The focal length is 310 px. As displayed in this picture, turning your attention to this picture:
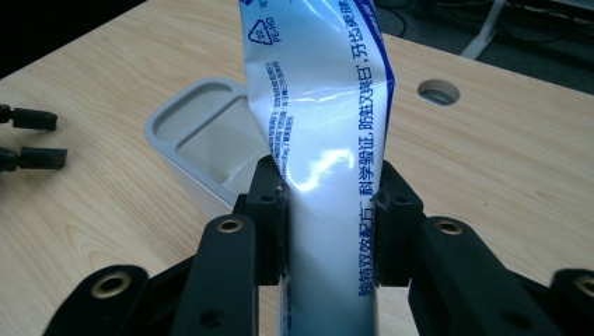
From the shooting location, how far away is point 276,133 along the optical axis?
0.079m

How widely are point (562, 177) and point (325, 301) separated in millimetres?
332

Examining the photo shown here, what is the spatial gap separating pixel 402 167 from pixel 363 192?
0.253m

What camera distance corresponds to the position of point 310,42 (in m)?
0.076

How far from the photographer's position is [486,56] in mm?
1448

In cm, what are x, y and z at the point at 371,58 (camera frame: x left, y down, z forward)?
(-1.9, -2.7, 7.6)

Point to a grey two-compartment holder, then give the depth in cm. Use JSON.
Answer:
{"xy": [199, 140], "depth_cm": 21.6}

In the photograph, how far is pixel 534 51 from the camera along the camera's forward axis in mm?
1447

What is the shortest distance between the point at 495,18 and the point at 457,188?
58.34 inches

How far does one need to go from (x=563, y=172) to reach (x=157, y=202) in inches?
15.95

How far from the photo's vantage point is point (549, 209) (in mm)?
275

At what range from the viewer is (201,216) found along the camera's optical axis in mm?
297

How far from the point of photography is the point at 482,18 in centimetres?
160.9

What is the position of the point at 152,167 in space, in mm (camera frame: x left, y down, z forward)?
(159, -1, 335)

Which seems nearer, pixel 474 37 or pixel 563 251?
pixel 563 251

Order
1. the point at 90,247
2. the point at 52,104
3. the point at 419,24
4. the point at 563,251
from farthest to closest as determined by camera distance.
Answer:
the point at 419,24
the point at 52,104
the point at 90,247
the point at 563,251

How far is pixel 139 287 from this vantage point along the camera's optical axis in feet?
0.182

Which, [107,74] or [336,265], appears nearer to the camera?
[336,265]
